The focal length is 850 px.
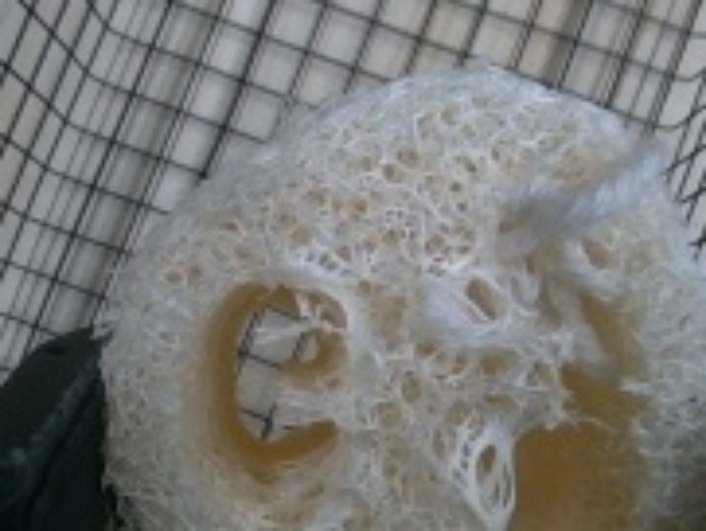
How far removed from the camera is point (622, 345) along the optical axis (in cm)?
7.9

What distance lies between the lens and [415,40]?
0.226 m

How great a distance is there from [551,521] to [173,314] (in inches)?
1.65

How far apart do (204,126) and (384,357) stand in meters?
0.157

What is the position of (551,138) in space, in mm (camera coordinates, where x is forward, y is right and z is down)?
(79, 18, -11)

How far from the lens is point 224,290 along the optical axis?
0.080 meters

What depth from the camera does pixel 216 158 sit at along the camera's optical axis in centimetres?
22.2

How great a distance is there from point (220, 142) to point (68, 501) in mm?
155

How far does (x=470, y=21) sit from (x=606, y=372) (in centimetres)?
16.4

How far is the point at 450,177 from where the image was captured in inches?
3.10

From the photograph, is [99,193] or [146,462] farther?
[99,193]

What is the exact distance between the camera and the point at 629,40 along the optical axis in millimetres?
226

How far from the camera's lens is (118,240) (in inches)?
8.61

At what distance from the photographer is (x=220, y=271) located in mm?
80

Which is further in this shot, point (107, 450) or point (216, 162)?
point (216, 162)

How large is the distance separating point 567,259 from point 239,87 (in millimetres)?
158

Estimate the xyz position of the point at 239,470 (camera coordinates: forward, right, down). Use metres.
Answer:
(0.081, -0.011, 0.020)

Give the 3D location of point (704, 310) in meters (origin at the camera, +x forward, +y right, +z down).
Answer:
(0.079, 0.032, 0.004)

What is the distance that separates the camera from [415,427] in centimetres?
7.8

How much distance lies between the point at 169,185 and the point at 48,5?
58 millimetres

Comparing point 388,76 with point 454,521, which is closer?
point 454,521
